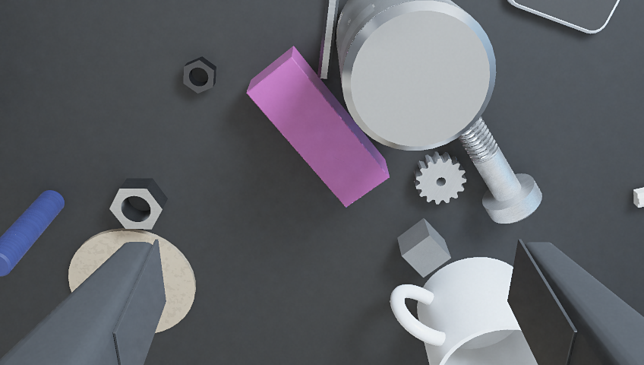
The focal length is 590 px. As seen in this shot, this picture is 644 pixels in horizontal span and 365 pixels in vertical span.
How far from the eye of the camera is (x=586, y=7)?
366mm

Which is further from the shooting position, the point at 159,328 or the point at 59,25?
the point at 159,328

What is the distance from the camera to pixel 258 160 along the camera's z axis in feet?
1.369

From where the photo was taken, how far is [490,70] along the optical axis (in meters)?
0.279

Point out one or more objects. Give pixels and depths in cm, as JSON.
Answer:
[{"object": "hex key", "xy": [327, 39], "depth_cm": 37.4}, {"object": "gear", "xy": [443, 184], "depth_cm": 41.4}, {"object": "can", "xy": [414, 70], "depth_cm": 27.8}, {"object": "cube", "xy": [423, 248], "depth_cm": 42.0}, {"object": "nut", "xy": [194, 82], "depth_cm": 38.6}, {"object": "bolt", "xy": [500, 178], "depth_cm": 39.3}]

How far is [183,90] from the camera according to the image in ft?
1.297

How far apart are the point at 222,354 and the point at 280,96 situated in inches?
9.52

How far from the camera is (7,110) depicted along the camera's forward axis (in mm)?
401

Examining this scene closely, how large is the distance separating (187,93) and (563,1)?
246 mm

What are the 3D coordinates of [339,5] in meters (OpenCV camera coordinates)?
(0.011, -0.111, 0.372)

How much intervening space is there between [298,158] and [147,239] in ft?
0.425

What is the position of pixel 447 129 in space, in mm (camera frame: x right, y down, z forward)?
(62, -26, 291)

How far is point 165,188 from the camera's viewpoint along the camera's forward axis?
426 mm

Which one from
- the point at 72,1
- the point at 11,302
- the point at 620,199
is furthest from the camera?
the point at 11,302

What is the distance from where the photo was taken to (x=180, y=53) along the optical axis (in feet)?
1.262

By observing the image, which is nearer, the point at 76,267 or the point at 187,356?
the point at 76,267

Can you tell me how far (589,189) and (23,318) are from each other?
44.9 centimetres

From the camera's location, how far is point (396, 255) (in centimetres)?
45.2
